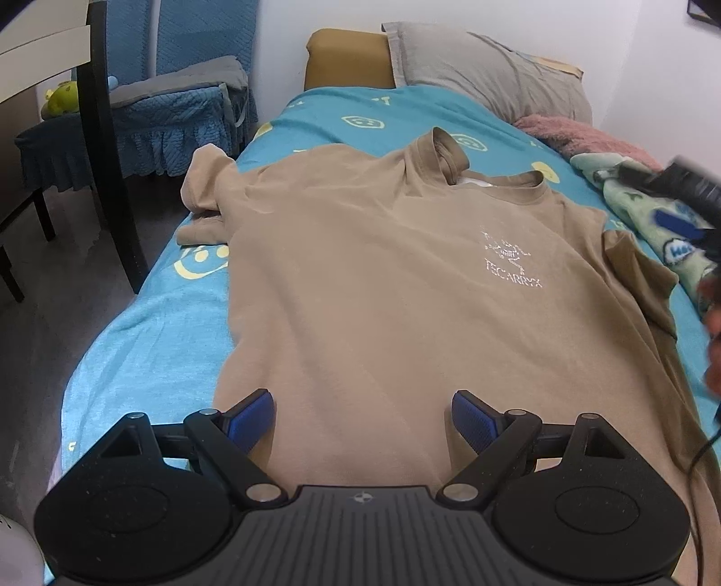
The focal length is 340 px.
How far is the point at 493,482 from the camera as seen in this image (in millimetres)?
62

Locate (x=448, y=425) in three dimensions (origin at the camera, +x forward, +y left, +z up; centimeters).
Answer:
(15.8, -4.2, -5.7)

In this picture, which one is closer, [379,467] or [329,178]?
[379,467]

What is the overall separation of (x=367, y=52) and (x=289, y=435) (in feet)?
3.16

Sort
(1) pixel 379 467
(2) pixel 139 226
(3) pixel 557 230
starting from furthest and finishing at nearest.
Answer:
(2) pixel 139 226, (3) pixel 557 230, (1) pixel 379 467

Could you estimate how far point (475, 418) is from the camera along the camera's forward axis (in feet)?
0.38

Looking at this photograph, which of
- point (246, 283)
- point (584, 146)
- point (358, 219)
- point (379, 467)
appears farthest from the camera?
point (584, 146)

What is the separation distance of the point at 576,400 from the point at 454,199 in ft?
0.74

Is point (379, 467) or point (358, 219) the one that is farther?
point (358, 219)

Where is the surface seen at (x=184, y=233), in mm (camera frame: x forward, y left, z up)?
(252, 154, 68)

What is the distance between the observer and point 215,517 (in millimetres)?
49

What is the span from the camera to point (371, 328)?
7.70 inches

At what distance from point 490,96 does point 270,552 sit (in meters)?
0.97

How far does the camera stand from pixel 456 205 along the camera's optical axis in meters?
0.31

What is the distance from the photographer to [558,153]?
0.68m

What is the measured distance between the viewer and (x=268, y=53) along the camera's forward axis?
819mm

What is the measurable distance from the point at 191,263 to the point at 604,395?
328 mm

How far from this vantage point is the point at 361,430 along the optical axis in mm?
149

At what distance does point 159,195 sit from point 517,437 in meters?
1.26

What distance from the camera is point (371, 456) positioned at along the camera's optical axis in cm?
14.3

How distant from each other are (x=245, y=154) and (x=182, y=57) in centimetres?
81.2

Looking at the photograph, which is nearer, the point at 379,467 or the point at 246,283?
the point at 379,467

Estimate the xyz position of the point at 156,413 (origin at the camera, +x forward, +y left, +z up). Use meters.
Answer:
(0.154, 0.115, -0.056)
